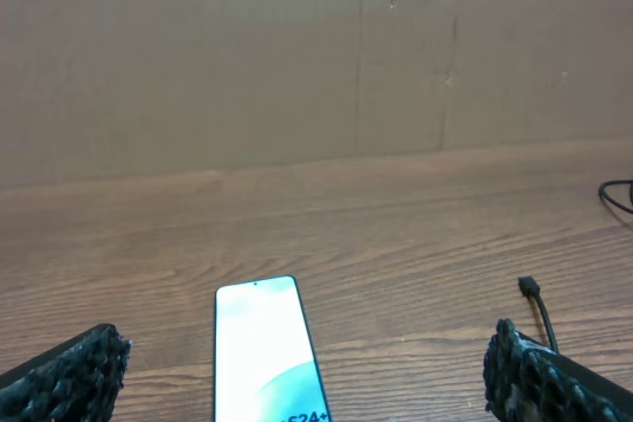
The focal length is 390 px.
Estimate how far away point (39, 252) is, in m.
0.429
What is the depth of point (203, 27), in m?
0.520
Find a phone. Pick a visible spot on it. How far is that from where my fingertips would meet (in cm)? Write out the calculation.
Where the fingertips would meet: at (306, 346), depth ≈ 9.5 cm
Phone: at (268, 382), depth ≈ 26.5 cm
Ahead = object depth - fingertip depth = 26.5 - 9.5 = 17.0 cm
Right of the fingertips ≈ -2.8 cm
Down from the fingertips ≈ 8.6 cm
Straight-line distance = sqrt(ahead^2 + right^2 + down^2) = sqrt(17.0^2 + (-2.8)^2 + 8.6^2) = 19.3 cm
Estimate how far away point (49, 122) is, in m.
0.551
